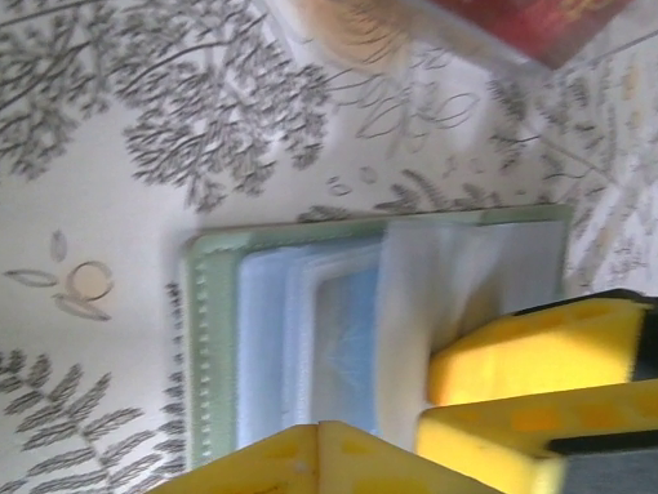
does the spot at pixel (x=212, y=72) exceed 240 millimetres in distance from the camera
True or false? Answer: false
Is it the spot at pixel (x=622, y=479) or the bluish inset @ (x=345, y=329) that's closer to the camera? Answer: the spot at pixel (x=622, y=479)
